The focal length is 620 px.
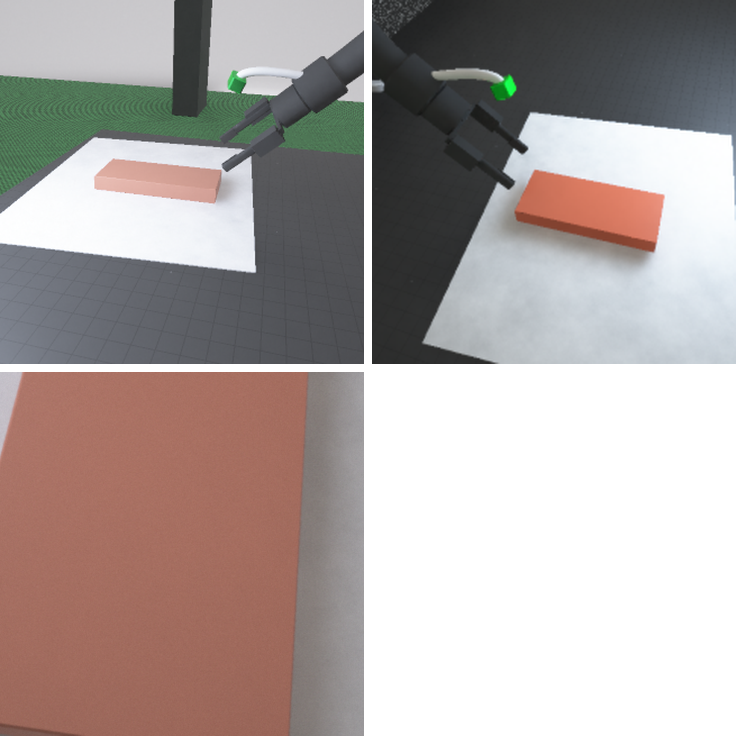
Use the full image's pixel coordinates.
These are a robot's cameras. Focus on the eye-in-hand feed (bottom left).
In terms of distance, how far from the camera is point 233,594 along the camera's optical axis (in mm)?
195

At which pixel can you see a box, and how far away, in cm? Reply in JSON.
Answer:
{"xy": [135, 560], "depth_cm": 19.1}

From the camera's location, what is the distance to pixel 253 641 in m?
0.191

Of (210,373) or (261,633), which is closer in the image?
(261,633)

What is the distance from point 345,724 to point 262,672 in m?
0.052

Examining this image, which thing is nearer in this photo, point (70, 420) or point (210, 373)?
point (70, 420)

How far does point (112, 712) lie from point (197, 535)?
6.1cm

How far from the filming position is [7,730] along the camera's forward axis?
0.575ft

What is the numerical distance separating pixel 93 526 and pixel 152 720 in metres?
0.061

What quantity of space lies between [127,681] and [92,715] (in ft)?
0.045

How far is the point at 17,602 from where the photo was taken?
178 millimetres

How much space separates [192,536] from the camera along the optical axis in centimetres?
19.9

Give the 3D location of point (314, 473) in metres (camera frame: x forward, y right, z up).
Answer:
(0.254, 0.054, 0.033)

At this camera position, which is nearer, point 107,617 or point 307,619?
point 107,617

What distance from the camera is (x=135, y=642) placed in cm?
18.2

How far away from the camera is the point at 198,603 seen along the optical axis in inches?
7.53

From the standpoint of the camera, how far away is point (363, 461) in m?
0.263

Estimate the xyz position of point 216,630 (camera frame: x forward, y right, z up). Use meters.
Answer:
(0.190, 0.010, -0.023)
